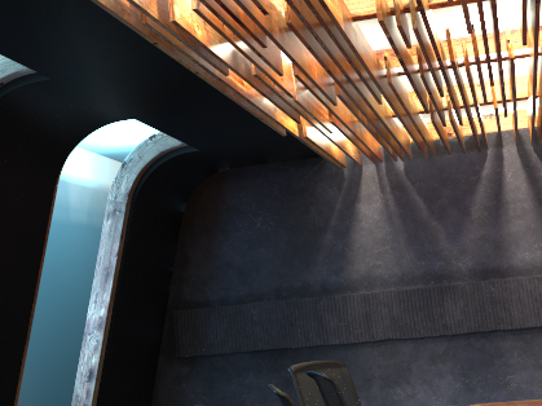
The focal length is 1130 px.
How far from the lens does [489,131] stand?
35.9 ft

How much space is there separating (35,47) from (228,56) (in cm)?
107

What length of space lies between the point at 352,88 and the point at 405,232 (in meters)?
3.61

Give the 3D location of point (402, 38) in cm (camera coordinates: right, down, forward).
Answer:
(71, -89, 611)

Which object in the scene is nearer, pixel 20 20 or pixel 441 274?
pixel 20 20

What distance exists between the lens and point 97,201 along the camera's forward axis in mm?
12596

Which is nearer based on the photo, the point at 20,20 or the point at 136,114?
the point at 20,20

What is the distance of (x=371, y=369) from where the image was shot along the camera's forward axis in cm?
1098

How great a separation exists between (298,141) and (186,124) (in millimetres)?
1626

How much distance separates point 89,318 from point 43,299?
46.1 inches

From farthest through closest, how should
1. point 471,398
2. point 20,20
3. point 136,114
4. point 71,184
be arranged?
point 71,184 → point 471,398 → point 136,114 → point 20,20

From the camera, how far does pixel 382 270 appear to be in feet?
36.2

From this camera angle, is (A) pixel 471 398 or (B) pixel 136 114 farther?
(A) pixel 471 398

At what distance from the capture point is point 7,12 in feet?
17.2

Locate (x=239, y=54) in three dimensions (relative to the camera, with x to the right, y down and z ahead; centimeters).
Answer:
(-18, -86, 657)

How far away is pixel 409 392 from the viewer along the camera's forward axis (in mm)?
10892

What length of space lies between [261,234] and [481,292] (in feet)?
6.98

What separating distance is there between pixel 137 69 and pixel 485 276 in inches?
205

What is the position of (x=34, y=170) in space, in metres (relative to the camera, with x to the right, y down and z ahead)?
(-1.64, -0.22, 7.83)

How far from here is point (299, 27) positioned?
5746mm

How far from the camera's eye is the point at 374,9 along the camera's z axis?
6190 mm

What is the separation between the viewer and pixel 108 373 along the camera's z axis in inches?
394

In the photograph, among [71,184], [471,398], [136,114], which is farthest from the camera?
[71,184]
